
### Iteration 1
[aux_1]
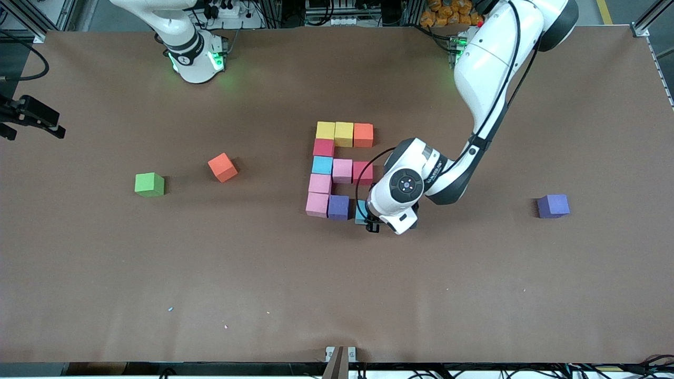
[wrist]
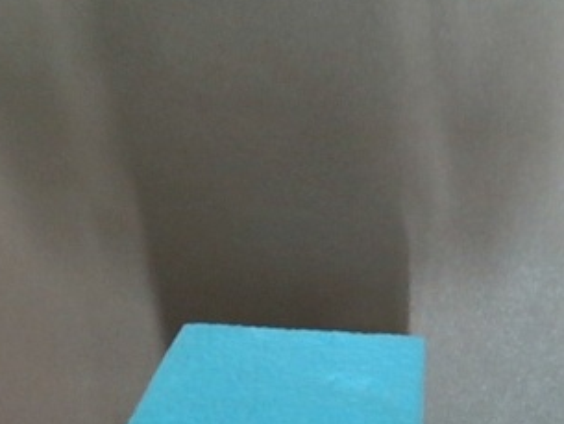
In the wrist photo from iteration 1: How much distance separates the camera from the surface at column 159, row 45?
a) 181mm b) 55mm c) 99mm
a


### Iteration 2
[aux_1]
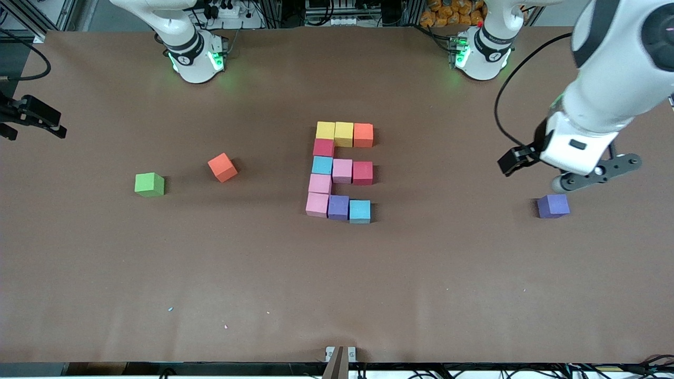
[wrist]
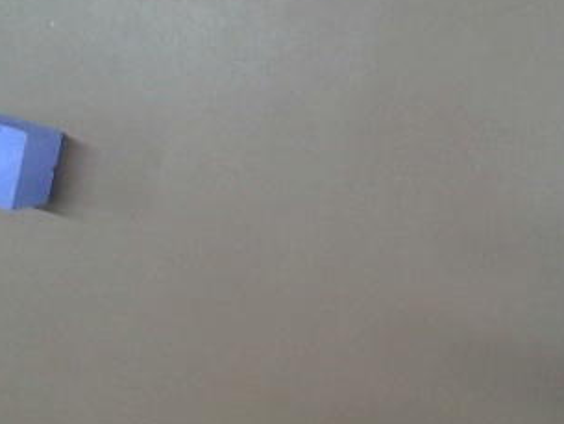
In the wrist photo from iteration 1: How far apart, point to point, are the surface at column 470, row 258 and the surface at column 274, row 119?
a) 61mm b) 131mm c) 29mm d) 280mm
a

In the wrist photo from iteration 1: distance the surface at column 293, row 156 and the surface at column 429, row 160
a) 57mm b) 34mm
b

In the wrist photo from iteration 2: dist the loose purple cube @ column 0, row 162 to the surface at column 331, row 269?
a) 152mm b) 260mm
b

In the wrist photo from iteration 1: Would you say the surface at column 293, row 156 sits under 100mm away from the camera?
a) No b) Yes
a

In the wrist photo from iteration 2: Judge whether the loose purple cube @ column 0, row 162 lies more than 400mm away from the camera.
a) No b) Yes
b

